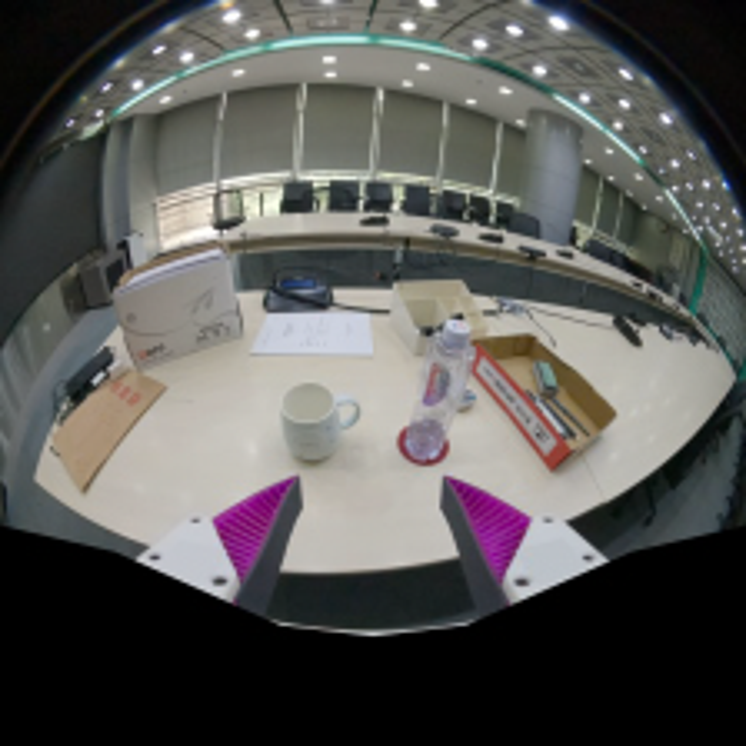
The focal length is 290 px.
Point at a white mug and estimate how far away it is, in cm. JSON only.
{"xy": [311, 424], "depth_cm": 37.9}
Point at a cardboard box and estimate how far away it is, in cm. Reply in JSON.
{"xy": [511, 381], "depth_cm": 53.3}
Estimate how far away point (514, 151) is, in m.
4.326
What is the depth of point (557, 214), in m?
3.250
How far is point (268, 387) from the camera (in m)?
0.563
